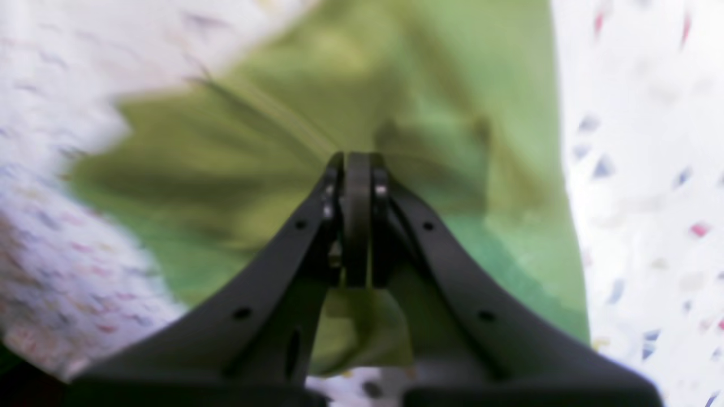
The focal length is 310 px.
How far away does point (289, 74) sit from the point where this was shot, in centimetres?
14.1 centimetres
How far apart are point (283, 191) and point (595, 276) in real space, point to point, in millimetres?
161 millimetres
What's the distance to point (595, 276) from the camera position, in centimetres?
14.9 centimetres
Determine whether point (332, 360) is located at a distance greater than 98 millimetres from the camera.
yep
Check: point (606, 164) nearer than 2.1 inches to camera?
nope
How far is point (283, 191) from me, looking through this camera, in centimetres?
16.5 centimetres
